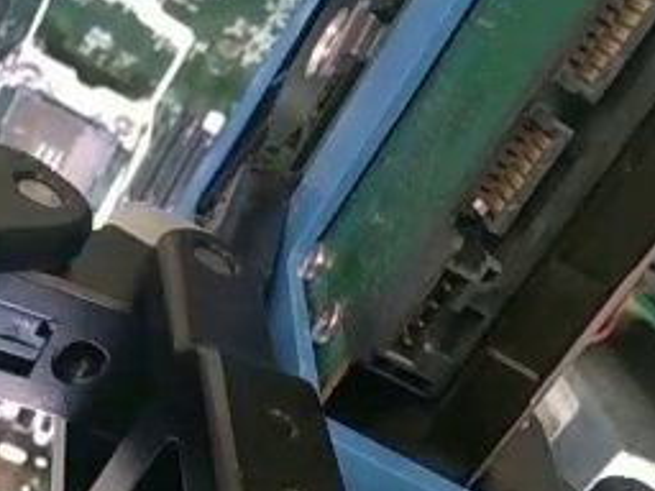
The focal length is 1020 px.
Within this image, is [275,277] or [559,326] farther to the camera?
[275,277]

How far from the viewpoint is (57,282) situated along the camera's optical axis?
4.17 inches

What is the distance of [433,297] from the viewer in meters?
0.116

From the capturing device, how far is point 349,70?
155 mm

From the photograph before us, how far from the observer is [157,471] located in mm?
95

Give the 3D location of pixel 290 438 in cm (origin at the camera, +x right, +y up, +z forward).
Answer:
(-0.3, -1.7, 9.0)

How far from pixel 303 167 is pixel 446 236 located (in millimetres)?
44

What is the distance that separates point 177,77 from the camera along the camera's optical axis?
0.479 meters

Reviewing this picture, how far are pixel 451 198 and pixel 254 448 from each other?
4.1 cm

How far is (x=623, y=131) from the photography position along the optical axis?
0.108 metres

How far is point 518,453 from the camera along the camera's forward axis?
0.121 metres

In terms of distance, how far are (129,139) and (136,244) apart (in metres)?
0.373

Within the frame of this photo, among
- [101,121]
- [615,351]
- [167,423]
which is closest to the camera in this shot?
[167,423]

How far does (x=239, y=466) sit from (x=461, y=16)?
70 millimetres

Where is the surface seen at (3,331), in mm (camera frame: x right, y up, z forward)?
(-33, -9, 103)

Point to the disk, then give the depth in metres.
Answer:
(553, 62), 0.109 metres

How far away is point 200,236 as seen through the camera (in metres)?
0.121

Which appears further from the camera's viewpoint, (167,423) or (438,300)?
(438,300)
